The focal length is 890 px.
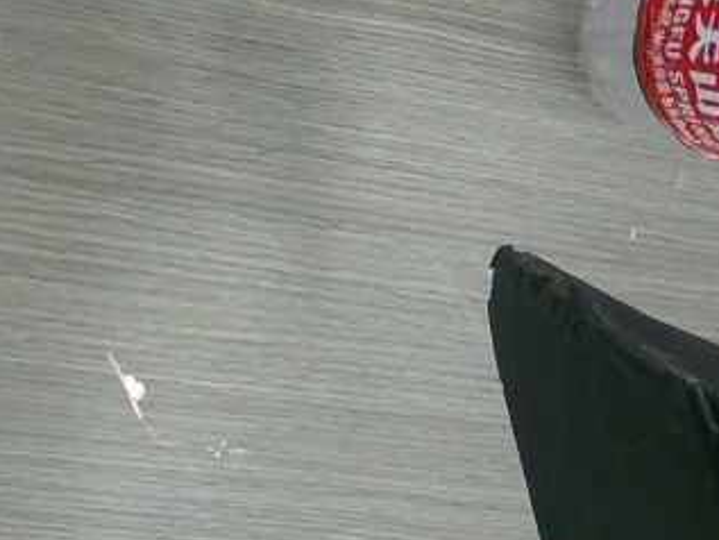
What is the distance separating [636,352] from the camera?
0.342 feet

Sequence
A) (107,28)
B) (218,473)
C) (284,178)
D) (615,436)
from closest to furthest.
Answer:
1. (615,436)
2. (107,28)
3. (284,178)
4. (218,473)

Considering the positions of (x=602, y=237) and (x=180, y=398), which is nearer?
(x=180, y=398)

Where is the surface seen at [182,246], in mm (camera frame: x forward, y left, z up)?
(264, 53, 7)

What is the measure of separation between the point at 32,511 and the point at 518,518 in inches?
6.34

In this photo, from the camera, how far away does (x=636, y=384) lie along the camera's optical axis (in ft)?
0.333

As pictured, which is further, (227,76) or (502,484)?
(502,484)

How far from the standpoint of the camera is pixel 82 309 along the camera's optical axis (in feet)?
0.860

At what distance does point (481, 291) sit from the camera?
29.4cm

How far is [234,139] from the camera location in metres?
0.259

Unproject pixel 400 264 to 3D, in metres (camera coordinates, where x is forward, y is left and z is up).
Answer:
(0.284, -0.012, 0.002)

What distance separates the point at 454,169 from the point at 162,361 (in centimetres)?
10.8

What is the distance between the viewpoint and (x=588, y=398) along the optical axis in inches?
4.53

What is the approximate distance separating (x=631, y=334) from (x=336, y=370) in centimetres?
18.4

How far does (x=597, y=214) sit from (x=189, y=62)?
13.9cm

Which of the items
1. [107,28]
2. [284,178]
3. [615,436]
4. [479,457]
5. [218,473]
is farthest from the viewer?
[479,457]

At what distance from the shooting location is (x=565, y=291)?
0.417ft

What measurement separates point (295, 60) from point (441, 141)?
5.2cm

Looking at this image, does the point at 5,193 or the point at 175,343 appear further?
the point at 175,343

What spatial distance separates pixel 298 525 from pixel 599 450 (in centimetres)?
20.5

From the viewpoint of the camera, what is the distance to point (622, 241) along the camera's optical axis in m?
0.301

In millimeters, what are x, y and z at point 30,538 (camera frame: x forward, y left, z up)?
(279, 103, -84)

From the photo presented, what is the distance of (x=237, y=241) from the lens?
0.880 ft
